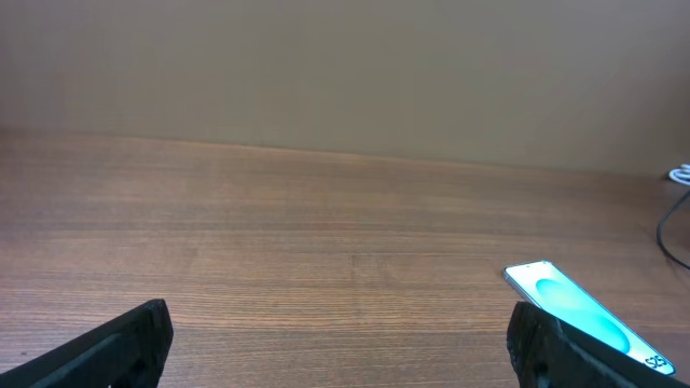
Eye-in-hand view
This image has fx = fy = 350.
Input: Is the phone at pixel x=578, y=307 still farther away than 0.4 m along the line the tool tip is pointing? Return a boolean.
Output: False
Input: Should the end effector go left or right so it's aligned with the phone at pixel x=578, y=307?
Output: I'd say right.
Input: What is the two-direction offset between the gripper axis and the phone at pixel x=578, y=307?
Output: The gripper should go 0.236 m right and 0.184 m down.
